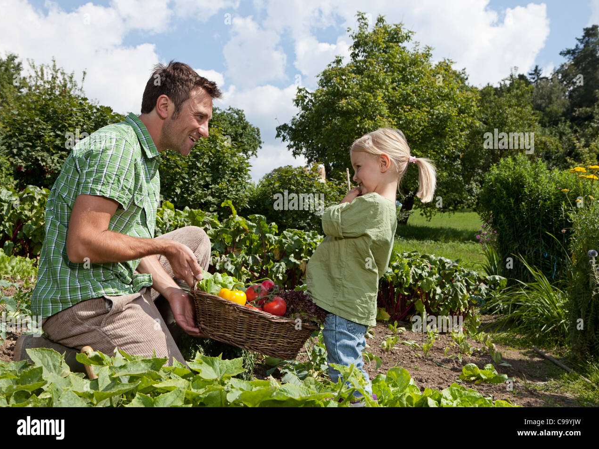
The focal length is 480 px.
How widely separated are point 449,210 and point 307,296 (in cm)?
2109

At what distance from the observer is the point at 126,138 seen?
2.41 m

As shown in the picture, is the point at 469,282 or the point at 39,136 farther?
the point at 39,136

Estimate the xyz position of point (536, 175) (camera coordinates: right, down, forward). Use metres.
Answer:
(3.61, -0.74, 7.37)

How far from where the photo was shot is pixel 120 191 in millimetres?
2274

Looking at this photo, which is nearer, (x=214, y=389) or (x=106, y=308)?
(x=214, y=389)

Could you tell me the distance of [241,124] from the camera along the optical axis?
50554 millimetres

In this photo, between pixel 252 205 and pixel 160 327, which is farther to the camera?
pixel 252 205

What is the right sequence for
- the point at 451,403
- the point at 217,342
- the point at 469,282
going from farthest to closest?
the point at 469,282
the point at 217,342
the point at 451,403

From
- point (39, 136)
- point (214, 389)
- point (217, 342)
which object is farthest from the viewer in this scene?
point (39, 136)

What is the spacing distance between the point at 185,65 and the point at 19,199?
11.9 feet

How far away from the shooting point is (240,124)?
50.1 metres

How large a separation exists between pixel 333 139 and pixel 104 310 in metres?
16.3

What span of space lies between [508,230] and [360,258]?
16.6 ft

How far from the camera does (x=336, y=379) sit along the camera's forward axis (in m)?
2.62

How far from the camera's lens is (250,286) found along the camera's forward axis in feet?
9.65

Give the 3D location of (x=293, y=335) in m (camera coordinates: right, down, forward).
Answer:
(-0.03, 0.57, 2.48)

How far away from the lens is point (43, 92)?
11.5m

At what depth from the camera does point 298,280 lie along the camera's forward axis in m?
4.77

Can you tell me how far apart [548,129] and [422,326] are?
30.1 meters

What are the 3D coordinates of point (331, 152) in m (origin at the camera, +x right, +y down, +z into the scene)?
(1.21, -2.74, 18.33)

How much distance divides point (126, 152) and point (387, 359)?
2.79 m

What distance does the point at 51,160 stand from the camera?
9462 mm
